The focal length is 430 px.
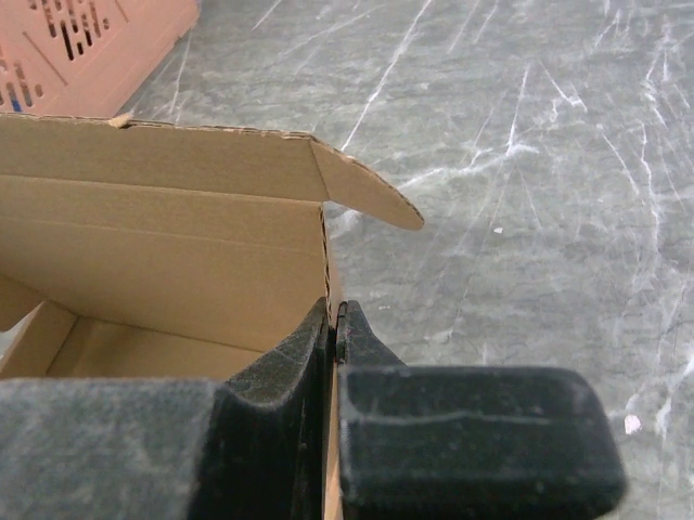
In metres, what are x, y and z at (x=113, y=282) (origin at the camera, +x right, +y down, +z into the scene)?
(-0.120, 0.013, 0.211)

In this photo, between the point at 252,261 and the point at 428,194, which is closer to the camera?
the point at 252,261

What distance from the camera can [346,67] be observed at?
0.376 m

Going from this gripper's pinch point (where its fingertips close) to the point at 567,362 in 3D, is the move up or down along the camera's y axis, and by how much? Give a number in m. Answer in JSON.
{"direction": "down", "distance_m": 0.044}

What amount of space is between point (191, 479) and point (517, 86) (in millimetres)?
384

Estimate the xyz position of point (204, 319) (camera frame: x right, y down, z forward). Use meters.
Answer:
(-0.081, 0.033, 0.229)

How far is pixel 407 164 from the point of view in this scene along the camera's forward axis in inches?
12.58

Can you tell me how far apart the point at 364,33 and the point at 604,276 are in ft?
0.976

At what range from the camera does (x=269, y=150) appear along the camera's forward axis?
11.8cm

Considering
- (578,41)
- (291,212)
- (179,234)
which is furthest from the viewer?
(578,41)

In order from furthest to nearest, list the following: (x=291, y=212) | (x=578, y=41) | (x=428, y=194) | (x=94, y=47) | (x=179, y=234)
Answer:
(x=578, y=41) > (x=94, y=47) > (x=428, y=194) > (x=179, y=234) > (x=291, y=212)

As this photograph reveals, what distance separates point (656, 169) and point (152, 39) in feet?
1.414

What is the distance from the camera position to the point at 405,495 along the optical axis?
0.029 meters

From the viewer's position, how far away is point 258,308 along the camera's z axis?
0.203 m

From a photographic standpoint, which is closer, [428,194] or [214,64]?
[428,194]

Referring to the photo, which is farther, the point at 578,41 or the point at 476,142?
the point at 578,41

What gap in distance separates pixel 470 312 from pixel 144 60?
359 mm

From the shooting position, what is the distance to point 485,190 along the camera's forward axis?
30.3 cm

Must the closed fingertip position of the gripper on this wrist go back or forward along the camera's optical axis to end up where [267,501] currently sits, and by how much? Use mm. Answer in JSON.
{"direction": "back", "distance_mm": 96}

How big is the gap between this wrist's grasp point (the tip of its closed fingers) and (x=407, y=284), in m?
0.129

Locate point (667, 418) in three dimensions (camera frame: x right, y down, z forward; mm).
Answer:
(166, 86, 224)

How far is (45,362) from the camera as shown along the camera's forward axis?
256 millimetres

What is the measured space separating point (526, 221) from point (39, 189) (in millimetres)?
267

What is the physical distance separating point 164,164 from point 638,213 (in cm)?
29.3

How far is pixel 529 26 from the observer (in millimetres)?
384

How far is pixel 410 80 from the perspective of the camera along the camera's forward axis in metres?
0.362

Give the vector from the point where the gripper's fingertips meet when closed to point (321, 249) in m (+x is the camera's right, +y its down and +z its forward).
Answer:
(-0.009, -0.019, 0.003)
